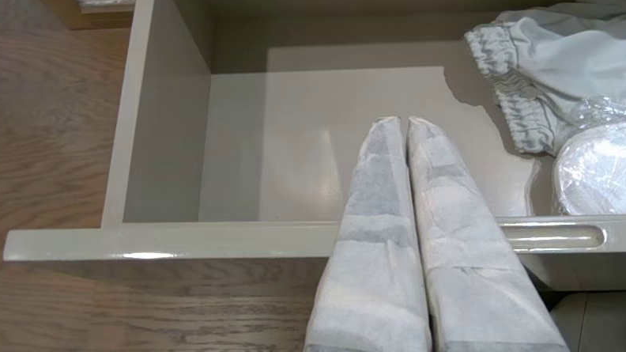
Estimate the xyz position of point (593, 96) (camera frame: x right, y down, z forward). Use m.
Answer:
(0.275, -0.078, 0.480)

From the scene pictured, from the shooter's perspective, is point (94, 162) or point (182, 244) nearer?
point (182, 244)

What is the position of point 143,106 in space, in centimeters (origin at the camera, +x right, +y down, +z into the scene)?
(-13.1, -5.5, 41.3)

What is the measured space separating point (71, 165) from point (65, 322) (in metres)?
0.292

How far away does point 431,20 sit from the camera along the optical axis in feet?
1.868

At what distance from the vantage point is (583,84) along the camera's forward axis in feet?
1.583

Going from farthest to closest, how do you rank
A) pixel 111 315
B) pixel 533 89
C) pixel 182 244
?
pixel 111 315 > pixel 533 89 > pixel 182 244

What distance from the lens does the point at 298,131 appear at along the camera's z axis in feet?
1.804

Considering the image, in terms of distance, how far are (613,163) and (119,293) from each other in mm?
808

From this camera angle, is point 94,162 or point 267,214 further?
point 94,162

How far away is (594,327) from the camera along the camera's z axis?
23.28 inches

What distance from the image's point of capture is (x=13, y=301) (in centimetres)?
96.8

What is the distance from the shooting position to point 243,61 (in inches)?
22.94

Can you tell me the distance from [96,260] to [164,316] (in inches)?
24.41

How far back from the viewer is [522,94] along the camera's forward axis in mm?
494

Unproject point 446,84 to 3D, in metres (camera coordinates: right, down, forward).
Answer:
(0.145, -0.100, 0.547)

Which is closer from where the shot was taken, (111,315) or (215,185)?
(215,185)

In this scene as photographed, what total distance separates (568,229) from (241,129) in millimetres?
360

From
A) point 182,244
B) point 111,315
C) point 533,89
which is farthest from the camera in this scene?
point 111,315

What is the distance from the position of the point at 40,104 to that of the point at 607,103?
1036 mm

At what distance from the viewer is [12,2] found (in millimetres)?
1183

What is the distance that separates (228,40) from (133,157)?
0.799 feet

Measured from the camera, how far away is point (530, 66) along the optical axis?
1.528ft
